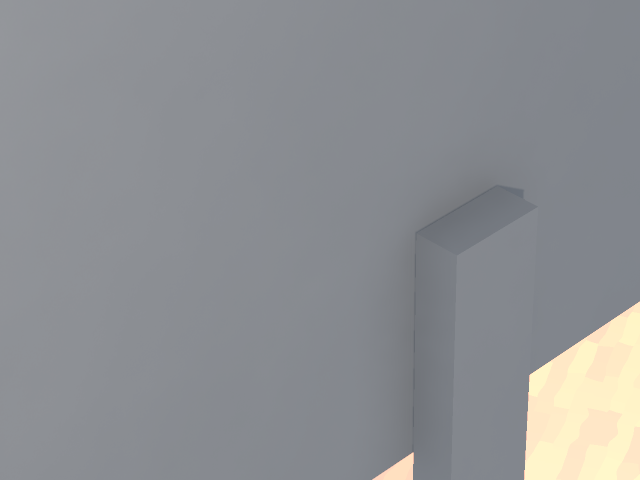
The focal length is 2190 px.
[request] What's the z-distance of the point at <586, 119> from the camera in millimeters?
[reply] 1058 millimeters.
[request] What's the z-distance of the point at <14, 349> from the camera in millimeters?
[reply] 837 millimeters.
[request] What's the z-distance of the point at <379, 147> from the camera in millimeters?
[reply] 949 millimeters.
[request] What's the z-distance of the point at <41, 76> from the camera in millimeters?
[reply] 789 millimeters.
